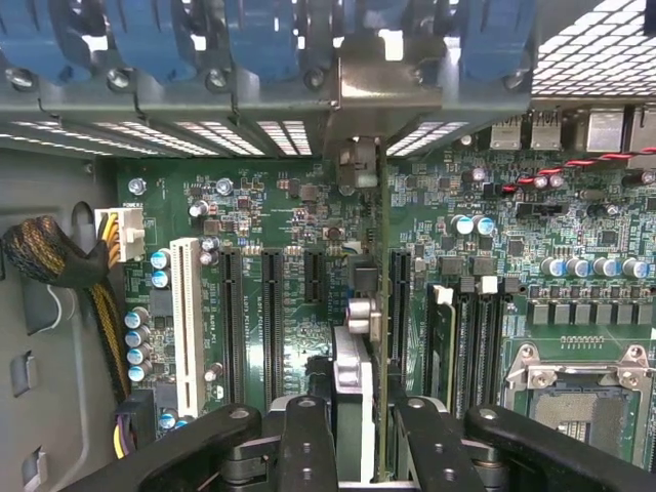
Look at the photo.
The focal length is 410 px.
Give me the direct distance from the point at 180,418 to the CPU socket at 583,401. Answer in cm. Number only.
20.7
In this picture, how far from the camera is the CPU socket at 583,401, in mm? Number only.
206
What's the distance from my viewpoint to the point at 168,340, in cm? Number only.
20.3
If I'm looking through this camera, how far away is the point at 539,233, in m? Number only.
0.197
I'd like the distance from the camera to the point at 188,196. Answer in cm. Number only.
19.4
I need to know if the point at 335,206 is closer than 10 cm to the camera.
No.
